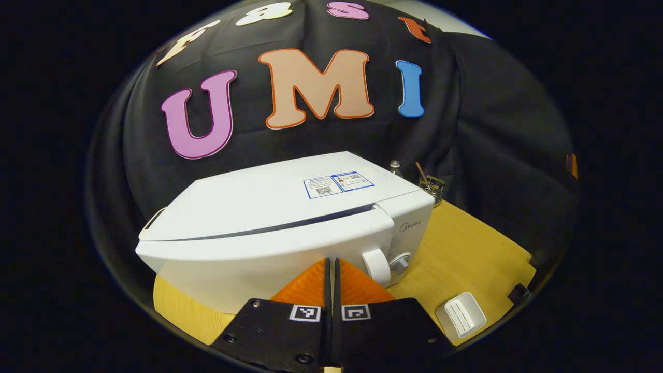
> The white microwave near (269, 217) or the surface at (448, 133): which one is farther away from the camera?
surface at (448, 133)
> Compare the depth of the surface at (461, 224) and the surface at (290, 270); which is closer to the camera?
surface at (290, 270)
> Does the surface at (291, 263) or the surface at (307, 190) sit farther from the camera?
surface at (307, 190)
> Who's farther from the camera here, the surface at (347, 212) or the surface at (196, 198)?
surface at (196, 198)
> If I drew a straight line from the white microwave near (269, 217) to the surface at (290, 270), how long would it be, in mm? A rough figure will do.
60
